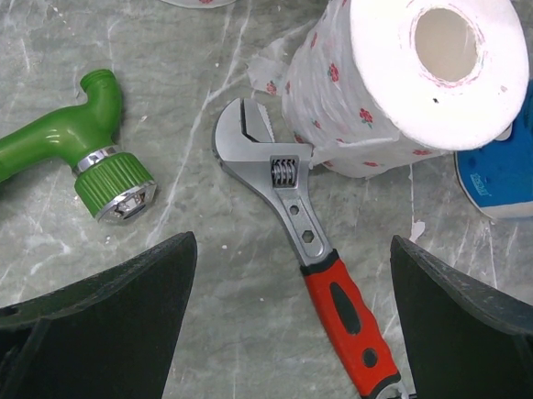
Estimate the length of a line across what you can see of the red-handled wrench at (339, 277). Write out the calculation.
Physical size: about 23.1 cm
Edges: (233, 101), (400, 378)
Size in pixels = sqrt((400 - 233)^2 + (378 - 101)^2) = 323 px
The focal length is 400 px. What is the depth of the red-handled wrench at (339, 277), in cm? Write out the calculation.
Depth = focal length * physical size / size in pixels = 400 * 23.1 / 323 = 28.6 cm
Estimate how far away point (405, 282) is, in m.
0.128
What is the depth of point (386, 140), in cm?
19.0
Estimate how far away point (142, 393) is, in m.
0.102
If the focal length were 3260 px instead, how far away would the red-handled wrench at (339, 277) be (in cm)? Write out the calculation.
Depth = focal length * physical size / size in pixels = 3260 * 23.1 / 323 = 233.1 cm
